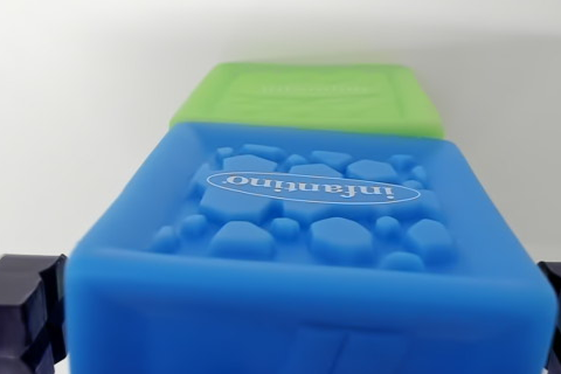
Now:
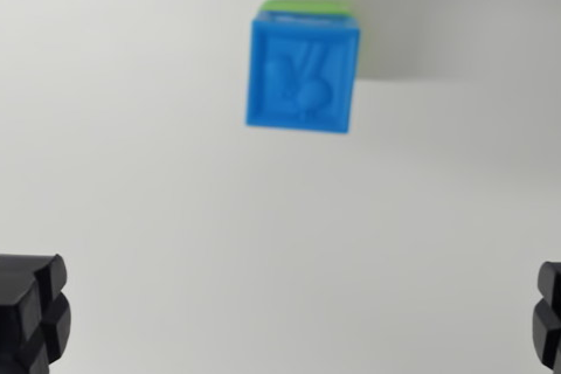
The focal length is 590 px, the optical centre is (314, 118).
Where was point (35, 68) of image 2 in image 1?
out of view
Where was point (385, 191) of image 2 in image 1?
out of view
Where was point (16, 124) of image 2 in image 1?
out of view
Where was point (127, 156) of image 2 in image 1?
out of view
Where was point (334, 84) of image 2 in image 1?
out of view
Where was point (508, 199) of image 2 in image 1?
out of view
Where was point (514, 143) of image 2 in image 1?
out of view
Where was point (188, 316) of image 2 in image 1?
out of view
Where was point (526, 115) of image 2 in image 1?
out of view
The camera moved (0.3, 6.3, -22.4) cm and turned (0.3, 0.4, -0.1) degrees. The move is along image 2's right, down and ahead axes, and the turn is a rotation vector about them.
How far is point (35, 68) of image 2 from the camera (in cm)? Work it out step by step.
Same point in image 1: out of view, so can't triangulate
Estimated depth ≈ 39.6 cm
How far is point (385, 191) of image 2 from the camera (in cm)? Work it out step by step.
Same point in image 1: out of view, so can't triangulate
Estimated depth ≈ 42.1 cm
